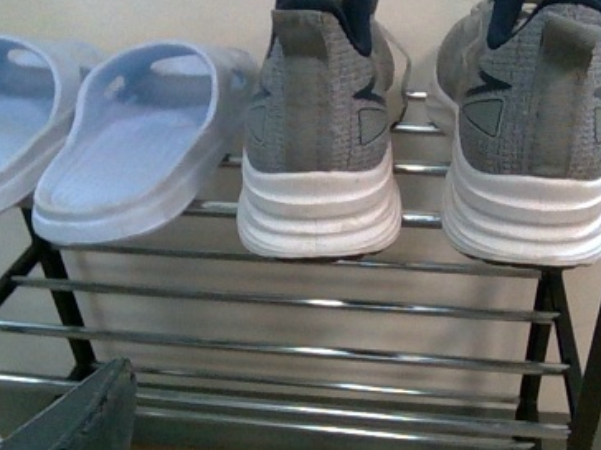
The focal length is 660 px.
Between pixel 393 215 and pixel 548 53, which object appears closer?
pixel 548 53

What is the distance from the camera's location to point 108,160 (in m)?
0.37

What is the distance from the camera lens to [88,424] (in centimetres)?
8.5

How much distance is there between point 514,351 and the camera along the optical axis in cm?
68.1

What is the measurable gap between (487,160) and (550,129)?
0.103ft

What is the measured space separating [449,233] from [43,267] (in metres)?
0.48

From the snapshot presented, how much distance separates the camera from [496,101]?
280mm

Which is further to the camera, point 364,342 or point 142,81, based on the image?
point 364,342

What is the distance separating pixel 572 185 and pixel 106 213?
221 millimetres

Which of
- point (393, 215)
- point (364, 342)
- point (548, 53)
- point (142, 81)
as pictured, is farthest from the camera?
point (364, 342)

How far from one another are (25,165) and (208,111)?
0.357 ft

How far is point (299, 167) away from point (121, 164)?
0.11 metres

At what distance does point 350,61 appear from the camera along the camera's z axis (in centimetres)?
29.6

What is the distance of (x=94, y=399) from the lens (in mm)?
88

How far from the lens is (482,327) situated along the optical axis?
66.7 cm

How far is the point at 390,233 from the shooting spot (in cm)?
33.4

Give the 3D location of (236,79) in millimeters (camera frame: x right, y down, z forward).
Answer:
(-38, -88, 406)

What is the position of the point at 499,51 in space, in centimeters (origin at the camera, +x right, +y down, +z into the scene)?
(8.5, -7.4, 27.5)

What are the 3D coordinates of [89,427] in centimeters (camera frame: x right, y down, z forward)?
(-2.6, 2.6, 8.5)

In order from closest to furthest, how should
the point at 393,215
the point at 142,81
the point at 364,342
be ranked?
the point at 393,215 → the point at 142,81 → the point at 364,342

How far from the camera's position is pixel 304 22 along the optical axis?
28.2 centimetres

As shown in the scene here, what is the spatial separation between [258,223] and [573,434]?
0.23m
